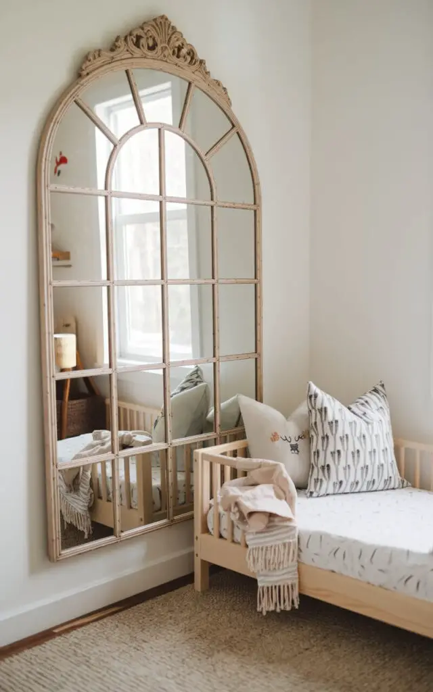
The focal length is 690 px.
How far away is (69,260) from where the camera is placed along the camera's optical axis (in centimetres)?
239

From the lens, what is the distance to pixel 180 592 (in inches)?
107

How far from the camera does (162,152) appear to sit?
2.64 metres

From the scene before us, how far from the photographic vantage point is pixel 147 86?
2590 mm

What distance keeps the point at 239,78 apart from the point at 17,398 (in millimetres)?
1675

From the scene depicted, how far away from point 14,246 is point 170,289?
68cm

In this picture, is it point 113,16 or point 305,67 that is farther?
point 305,67

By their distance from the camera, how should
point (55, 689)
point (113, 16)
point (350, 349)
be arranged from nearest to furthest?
1. point (55, 689)
2. point (113, 16)
3. point (350, 349)

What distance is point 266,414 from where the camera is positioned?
2.86m

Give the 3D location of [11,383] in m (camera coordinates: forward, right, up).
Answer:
(2.30, -0.69, -0.13)

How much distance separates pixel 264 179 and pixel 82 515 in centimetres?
167

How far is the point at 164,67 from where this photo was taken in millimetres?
2625

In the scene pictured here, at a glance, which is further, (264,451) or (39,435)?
(264,451)

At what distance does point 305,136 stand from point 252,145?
379mm

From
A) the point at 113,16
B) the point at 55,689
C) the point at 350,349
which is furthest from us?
the point at 350,349

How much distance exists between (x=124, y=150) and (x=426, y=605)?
1.86m

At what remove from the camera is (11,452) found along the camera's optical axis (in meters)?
2.32

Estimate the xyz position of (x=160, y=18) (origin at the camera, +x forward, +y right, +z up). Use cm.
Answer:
(259, -21, 124)

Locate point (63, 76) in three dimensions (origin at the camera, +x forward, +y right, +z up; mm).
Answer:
(2371, -530, 935)

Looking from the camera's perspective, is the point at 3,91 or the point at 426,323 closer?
the point at 3,91

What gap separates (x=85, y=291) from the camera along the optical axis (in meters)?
2.44

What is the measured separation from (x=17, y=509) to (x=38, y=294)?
741 millimetres

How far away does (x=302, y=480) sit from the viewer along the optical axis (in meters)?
2.80
